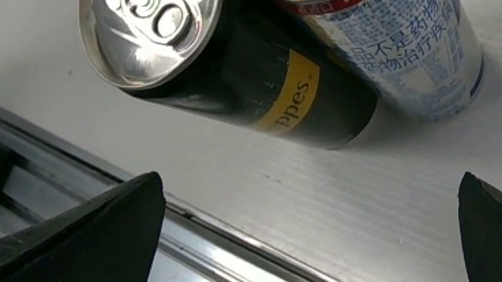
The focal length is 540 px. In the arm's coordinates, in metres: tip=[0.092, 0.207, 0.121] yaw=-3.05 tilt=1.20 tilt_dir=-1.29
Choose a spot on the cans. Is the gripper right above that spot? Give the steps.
Cans: at (223, 45)
Spot straight below the gripper: (434, 228)
Offset right in the image ≈ -0.022 m
Offset up in the image ≈ 0.042 m
Image right, in the arm's axes = (cos(yaw), sin(yaw)) = (cos(-3.05), sin(-3.05)) = (-0.996, -0.091)
Image up, in the arm's axes = (-sin(yaw), cos(yaw)) = (0.091, -0.996)
Move = offset right × image right + offset up × image up = -0.022 × (-0.996, -0.091) + 0.042 × (0.091, -0.996) = (0.026, -0.040) m
New position = tip + move = (0.092, 0.207) + (0.026, -0.040) = (0.118, 0.167) m
Distance to move = √(0.026² + (-0.040)²) = 0.048 m
Lined up (within 0.02 m)? 0.048 ≥ 0.02, so no
